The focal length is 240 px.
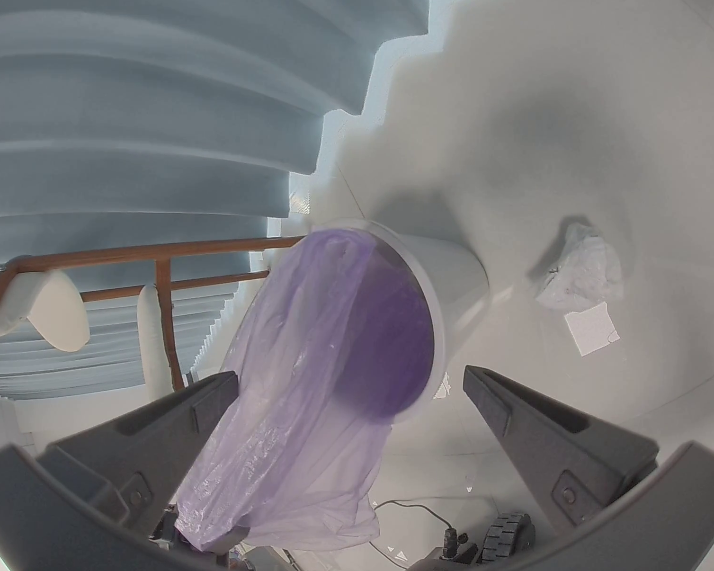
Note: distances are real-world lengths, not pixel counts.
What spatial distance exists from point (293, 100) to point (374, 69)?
20.4 cm

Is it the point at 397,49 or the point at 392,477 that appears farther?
the point at 392,477

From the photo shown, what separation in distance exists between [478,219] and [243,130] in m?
0.477

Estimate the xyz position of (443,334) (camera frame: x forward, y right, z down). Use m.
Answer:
(0.187, 0.068, 0.039)

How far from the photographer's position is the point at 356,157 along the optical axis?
1.703 ft

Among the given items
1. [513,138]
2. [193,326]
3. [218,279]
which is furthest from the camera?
[193,326]

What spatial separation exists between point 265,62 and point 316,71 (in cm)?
10.2

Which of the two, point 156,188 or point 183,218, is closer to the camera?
point 156,188

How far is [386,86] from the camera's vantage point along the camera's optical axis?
429 mm

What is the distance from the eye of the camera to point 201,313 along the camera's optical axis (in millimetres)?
1196

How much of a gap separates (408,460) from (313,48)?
0.899m

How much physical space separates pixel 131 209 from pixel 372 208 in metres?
0.540

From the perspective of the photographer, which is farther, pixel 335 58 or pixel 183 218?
pixel 183 218

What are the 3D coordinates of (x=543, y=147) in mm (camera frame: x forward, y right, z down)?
(270, 276, -193)

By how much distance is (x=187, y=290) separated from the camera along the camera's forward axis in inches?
34.31

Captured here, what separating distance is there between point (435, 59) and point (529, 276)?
0.433 metres

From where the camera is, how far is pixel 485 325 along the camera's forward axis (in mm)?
383

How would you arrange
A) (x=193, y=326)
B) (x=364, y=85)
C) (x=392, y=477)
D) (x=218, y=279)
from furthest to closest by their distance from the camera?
(x=193, y=326)
(x=218, y=279)
(x=392, y=477)
(x=364, y=85)

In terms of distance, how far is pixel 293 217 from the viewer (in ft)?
2.350

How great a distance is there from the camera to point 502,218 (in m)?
0.337

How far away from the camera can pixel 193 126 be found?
33.7 cm

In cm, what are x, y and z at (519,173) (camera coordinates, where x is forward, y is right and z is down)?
(30.4, 24.8, -16.2)

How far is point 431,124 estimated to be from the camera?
0.383 metres
